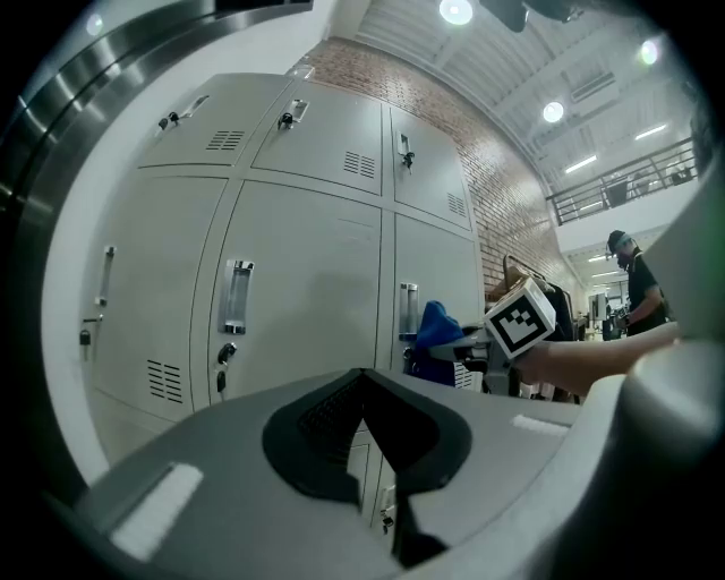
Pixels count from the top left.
estimated 3D distance, the spot at (286, 186) to the spot at (390, 190) - 21.3cm.
lens-to-spot at (315, 263) distance - 26.4cm.
the spot at (203, 298) vs the spot at (390, 190) closest - The spot at (203, 298).
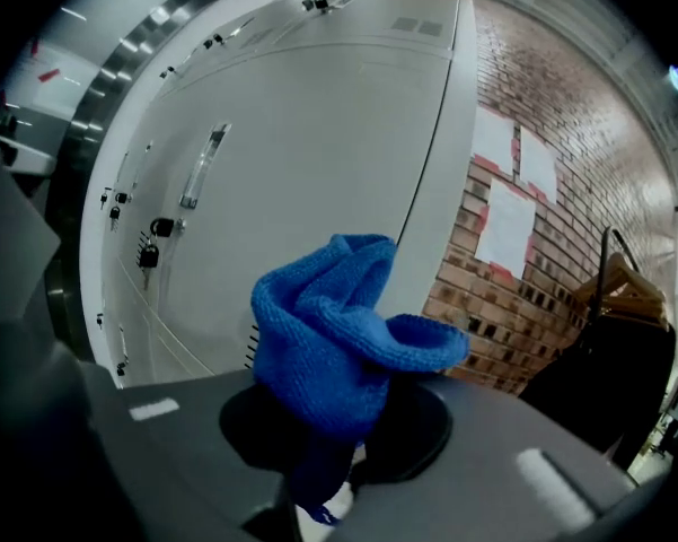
estimated 3D distance, the bunched blue cloth at (340, 330) to the spot at (241, 289) - 11.3cm.
lens-to-spot at (450, 190) distance - 9.6cm.
the bunched blue cloth at (340, 330) vs the spot at (241, 289) closest - The bunched blue cloth at (340, 330).
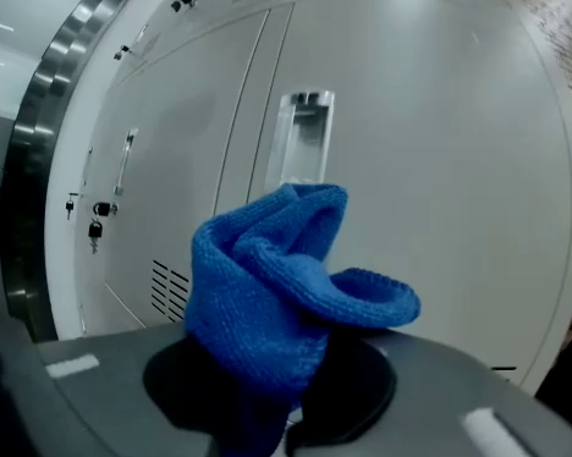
estimated 3D distance, the cabinet doors at (434, 185) to the cloth at (275, 295) - 11.0cm.
lens-to-cloth at (275, 295) distance - 5.8cm.
the spot at (131, 76) vs the spot at (207, 205) closest - The spot at (207, 205).
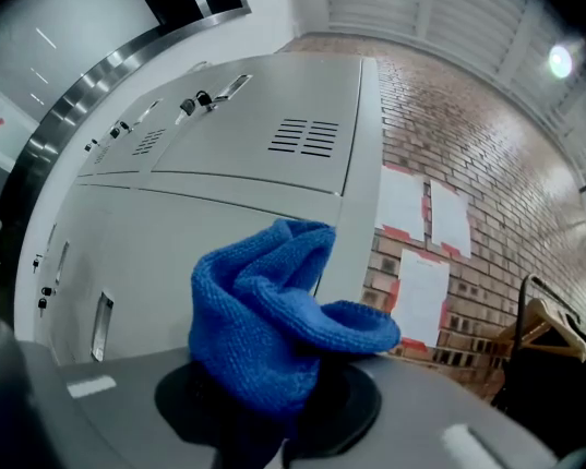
estimated 3D distance, the spot at (208, 225) to the cloth at (273, 323) - 11.7cm.
lens-to-spot at (142, 338) distance - 10.3cm.
the spot at (368, 115) vs the cloth at (273, 323) closest - The cloth at (273, 323).
